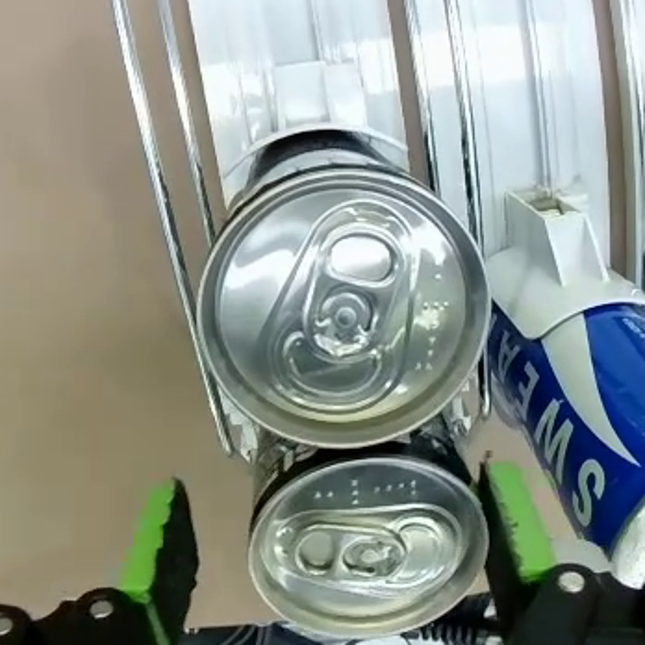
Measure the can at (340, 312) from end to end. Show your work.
Physical size ≈ 5.2 cm
Opposite edges: (285, 438), (403, 174)
Size in pixels = √((403 - 285)² + (438 - 174)²) = 289 px
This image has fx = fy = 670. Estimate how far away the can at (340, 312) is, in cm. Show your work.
Depth = focal length × physical size / size in pixels = 670 × 5.2 / 289 = 12.1 cm
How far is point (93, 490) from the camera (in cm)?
28.2
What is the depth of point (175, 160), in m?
0.228
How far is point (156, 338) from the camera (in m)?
0.254
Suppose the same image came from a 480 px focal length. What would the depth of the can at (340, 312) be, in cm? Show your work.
Depth = focal length × physical size / size in pixels = 480 × 5.2 / 289 = 8.6 cm
